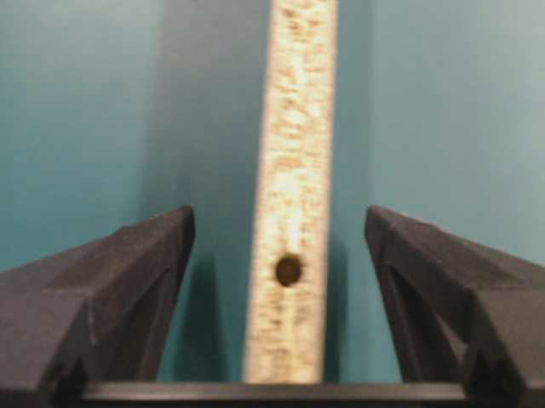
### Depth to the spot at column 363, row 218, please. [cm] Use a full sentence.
The camera sees the spot at column 363, row 218 at a depth of 17.9cm.

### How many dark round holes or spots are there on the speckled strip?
There is one dark round spot on the strip.

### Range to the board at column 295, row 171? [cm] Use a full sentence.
The camera depth at the board at column 295, row 171 is 12.6cm.

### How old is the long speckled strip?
I can't tell its age from the photo.

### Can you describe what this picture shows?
A long, pale tan speckled strip with a dark round spot lies on a blue-green surface, between two dark gripper fingers.

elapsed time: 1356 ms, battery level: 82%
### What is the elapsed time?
The elapsed time is 1356 ms.

